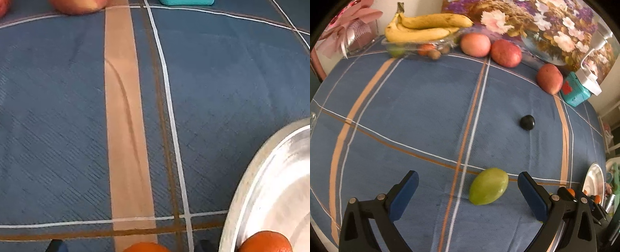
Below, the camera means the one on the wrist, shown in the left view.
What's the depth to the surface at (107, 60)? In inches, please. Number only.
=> 8.0
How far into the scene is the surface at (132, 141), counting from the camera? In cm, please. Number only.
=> 16.5
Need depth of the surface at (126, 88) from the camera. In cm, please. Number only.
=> 18.7
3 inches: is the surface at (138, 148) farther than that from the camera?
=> yes
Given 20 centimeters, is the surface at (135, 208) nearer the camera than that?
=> yes
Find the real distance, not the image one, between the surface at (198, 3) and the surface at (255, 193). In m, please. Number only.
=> 0.237
